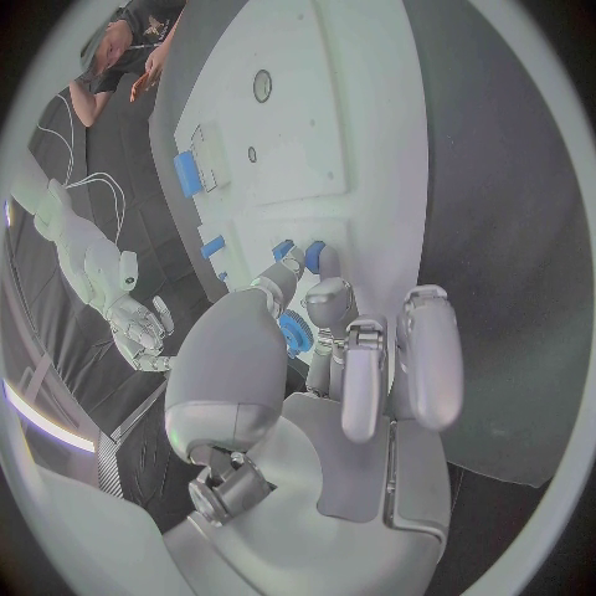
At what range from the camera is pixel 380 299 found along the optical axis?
13.0cm

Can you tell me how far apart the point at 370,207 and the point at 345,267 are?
42 millimetres

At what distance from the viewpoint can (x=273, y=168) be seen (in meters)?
0.125

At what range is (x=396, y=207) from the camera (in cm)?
8.9

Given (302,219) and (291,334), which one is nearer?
(302,219)

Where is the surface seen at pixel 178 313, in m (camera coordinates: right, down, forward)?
(-0.936, 0.090, 1.085)

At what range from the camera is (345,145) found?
87mm

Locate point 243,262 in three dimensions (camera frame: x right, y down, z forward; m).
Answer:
(-0.090, -0.045, 0.253)

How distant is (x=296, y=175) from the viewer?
116 mm

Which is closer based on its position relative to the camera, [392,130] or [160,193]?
[392,130]

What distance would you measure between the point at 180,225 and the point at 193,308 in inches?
35.59

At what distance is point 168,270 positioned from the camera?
0.923 m

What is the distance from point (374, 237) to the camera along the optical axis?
0.109m

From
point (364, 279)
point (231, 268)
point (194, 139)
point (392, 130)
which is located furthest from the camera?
point (231, 268)

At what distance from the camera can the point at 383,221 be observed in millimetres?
99

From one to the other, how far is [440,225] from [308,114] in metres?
0.101

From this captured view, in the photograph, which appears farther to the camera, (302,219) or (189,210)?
(189,210)

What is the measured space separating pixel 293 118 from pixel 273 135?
2.3cm

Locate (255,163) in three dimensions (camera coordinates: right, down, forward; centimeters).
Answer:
(-4.3, -10.1, 13.5)

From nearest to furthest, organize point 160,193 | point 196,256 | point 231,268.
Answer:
point 231,268 → point 196,256 → point 160,193

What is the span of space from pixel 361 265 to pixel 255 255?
0.494 ft

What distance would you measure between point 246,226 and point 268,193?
2.96 inches

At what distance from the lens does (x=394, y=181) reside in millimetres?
83
